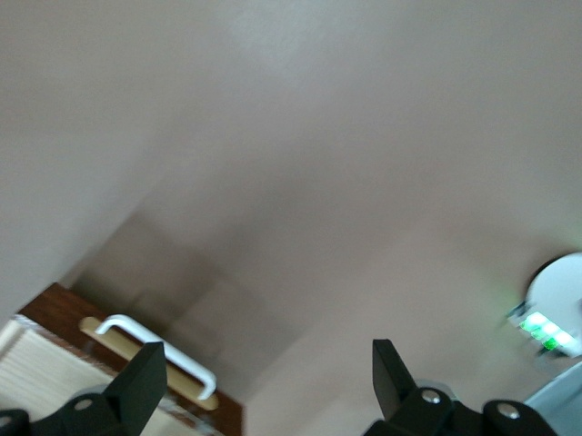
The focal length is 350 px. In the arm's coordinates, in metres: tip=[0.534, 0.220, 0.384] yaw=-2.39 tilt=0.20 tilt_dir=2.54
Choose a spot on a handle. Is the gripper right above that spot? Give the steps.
Handle: pixel (188, 364)
Spot straight below the gripper: (271, 180)
Error right in the image ≈ -0.113 m
Error up in the image ≈ -0.208 m
Image right, in the arm's axes = (cos(yaw), sin(yaw)) = (cos(-2.39), sin(-2.39)) = (-0.731, -0.683)
Image up, in the arm's axes = (-sin(yaw), cos(yaw)) = (0.683, -0.731)
Move = error right × image right + error up × image up = -0.113 × (-0.731, -0.683) + (-0.208) × (0.683, -0.731) = (-0.059, 0.229) m
Goal = tip + move = (0.534, 0.220) + (-0.059, 0.229) = (0.475, 0.449) m
Distance to move = √((-0.059)² + 0.229²) = 0.236 m
Lined up (within 0.02 m)? 0.236 ≥ 0.02, so no
